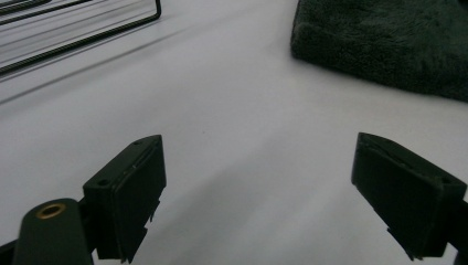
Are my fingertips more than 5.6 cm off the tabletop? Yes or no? no
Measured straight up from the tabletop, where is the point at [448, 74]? approximately 1.7 cm
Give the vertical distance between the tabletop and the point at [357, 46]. approximately 2.0 cm
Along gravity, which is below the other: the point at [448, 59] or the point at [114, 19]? the point at [114, 19]
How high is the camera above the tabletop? approximately 13.7 cm
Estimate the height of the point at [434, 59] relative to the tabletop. approximately 2.1 cm
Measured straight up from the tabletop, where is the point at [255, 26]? approximately 0.0 cm
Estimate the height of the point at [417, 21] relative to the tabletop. approximately 2.4 cm
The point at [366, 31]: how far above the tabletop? approximately 2.3 cm
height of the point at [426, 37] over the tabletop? approximately 2.4 cm
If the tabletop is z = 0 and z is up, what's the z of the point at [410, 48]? approximately 2.3 cm
